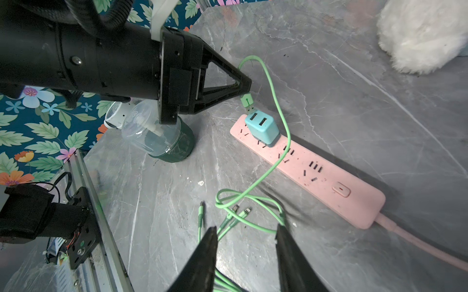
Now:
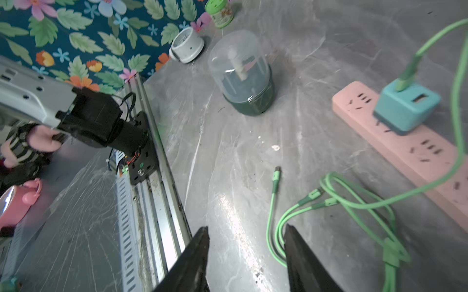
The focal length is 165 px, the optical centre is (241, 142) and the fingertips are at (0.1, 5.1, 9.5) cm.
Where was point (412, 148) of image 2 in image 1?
[278, 154]
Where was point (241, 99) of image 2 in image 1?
[160, 152]
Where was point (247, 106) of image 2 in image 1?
[168, 155]
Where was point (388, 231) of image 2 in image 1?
[282, 223]
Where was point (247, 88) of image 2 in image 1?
[160, 142]
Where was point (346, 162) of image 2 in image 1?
[250, 178]
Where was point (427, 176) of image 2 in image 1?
[288, 171]
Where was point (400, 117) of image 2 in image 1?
[261, 136]
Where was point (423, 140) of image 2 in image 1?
[283, 146]
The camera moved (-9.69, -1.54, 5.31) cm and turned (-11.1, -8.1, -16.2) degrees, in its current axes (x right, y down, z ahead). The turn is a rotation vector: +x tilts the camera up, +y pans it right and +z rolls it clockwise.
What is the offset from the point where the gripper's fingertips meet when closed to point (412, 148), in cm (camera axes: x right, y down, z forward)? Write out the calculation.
Same point in image 1: (278, 154)
Lens distortion: small
Without the rotation = (278, 154) rotated by (11.1, 8.1, 16.2) degrees = (303, 136)
Shift in x = 303 - 412 = -109 px
Pixels from centre = 303 - 241 = 62 px
Depth = (focal length × move right - pixels from centre × move ahead) / shift = (165 × (-9.69) - 62 × 5.31) / (-109) = (-1598.85 - 329.22) / (-109) = -1928.07 / (-109) = 17.7 cm
Right of the camera = (x - centre x) × depth / focal length = (412 - 241) × 17.7 / 165 = 18.3 cm
Down from the camera = (y - centre y) × depth / focal length = (148 - 142) × 17.7 / 165 = 0.6 cm
From the fingertips = (right, down, depth) - fingertips = (18.3, 0.6, 17.7) - (0.1, 5.1, 9.5) = (18.2, -4.5, 8.2) cm
Would the fingertips close on that exact spot? no
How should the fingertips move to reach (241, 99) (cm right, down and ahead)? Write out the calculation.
Same point in image 1: (160, 152)
Lens distortion: small
Without the rotation = (160, 152) rotated by (11.1, 8.1, 16.2) degrees = (191, 102)
Shift in x = 191 - 241 = -50 px
Pixels from centre = 191 - 241 = -50 px
Depth = (focal length × move right - pixels from centre × move ahead) / shift = (165 × (-9.69) - (-50) × 5.31) / (-50) = (-1598.85 - (-265.5)) / (-50) = -1333.35 / (-50) = 26.7 cm
Right of the camera ≈ 0.1 cm
Down from the camera ≈ -6.5 cm
From the fingertips = (right, down, depth) - fingertips = (0.1, -6.5, 26.7) - (0.1, 5.1, 9.5) = (0.0, -11.6, 17.2) cm
Would the fingertips close on that exact spot? no
